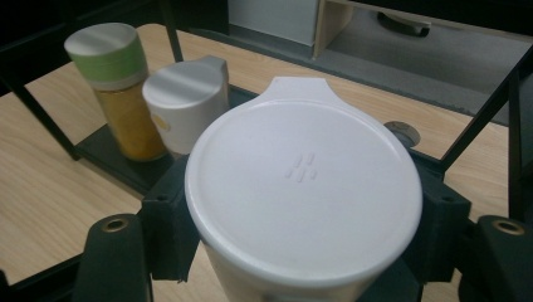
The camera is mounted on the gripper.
Question: The white lid @ (x=304, y=190) width?
A. 117 millimetres B. 62 millimetres
Answer: B. 62 millimetres

Question: I'd like the distance from the camera to the white lid @ (x=304, y=190).
A. 37 millimetres B. 69 millimetres
Answer: B. 69 millimetres

